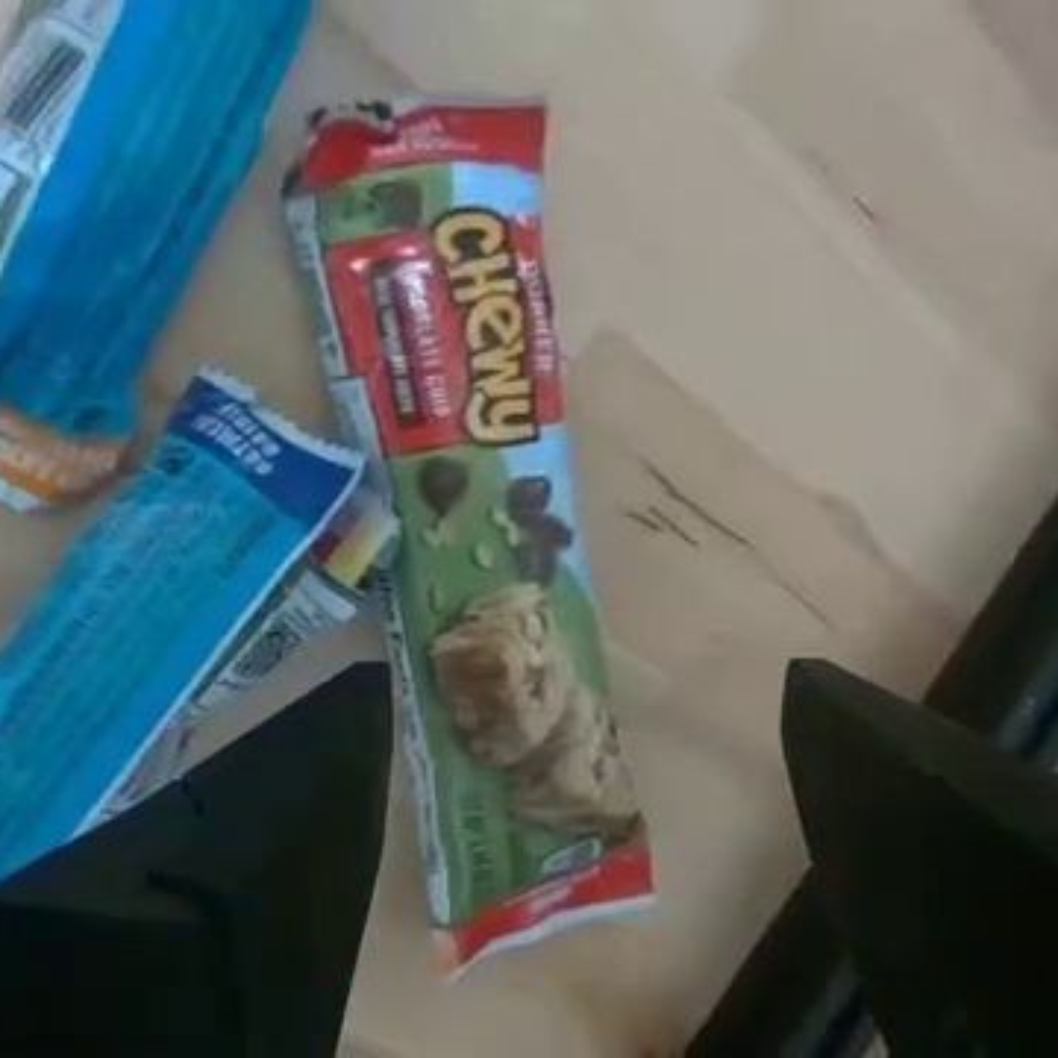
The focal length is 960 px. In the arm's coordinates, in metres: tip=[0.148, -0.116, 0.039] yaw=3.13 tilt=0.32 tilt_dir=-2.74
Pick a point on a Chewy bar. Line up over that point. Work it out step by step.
Chewy bar: pixel (495, 504)
Spot straight below the gripper: (484, 593)
Gap right in the image ~ 0.002 m
Gap up in the image ~ 0.014 m
Image right, in the arm's axes = (cos(yaw), sin(yaw)) = (cos(3.13), sin(3.13)) = (-1.000, 0.012)
Image up, in the arm's axes = (-sin(yaw), cos(yaw)) = (-0.012, -1.000)
Move = gap right * image right + gap up * image up = 0.002 * (-1.000, 0.012) + 0.014 * (-0.012, -1.000) = (-0.002, -0.014) m
Target = tip + move = (0.148, -0.116) + (-0.002, -0.014) = (0.146, -0.130) m
Length of the move = sqrt((-0.002)**2 + (-0.014)**2) = 0.014 m
Lined up before moving (within 0.02 m)? 0.014 < 0.02, so yes
